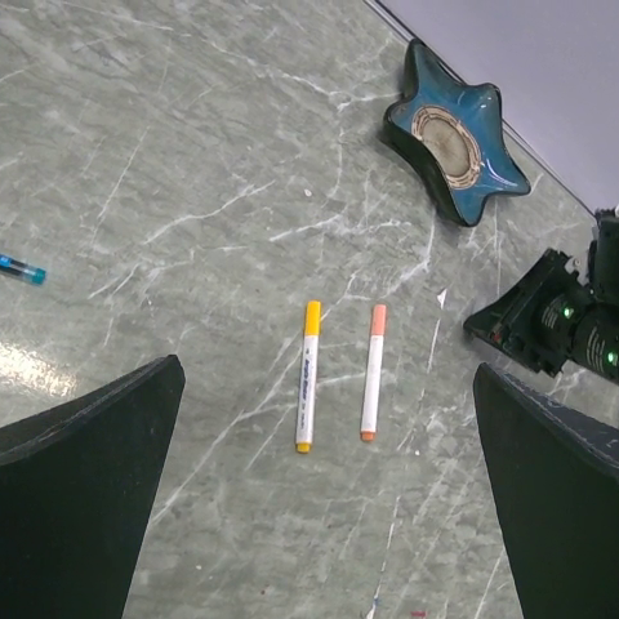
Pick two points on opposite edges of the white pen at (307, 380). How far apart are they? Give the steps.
True size ≈ 12.4 cm
Edge pixels: (303, 453), (312, 301)
Apparent size = √((312 − 303)² + (453 − 301)²) = 152 px
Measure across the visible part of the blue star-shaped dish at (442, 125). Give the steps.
True size ≈ 18.0 cm
Edge pixels: (405, 64), (502, 194)
Apparent size = √((502 − 405)² + (194 − 64)²) = 162 px
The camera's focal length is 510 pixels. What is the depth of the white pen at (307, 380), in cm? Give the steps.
Depth = focal length × true size / apparent size = 510 × 12.4 / 152 = 41.6 cm
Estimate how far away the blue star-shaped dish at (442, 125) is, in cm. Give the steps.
Depth = focal length × true size / apparent size = 510 × 18.0 / 162 = 56.7 cm
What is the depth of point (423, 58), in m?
0.554
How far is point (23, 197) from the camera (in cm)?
32.7
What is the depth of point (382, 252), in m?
0.495
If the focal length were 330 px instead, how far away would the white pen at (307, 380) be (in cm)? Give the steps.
Depth = focal length × true size / apparent size = 330 × 12.4 / 152 = 26.9 cm
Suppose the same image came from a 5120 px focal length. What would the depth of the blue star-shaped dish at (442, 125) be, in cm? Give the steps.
Depth = focal length × true size / apparent size = 5120 × 18.0 / 162 = 568.9 cm
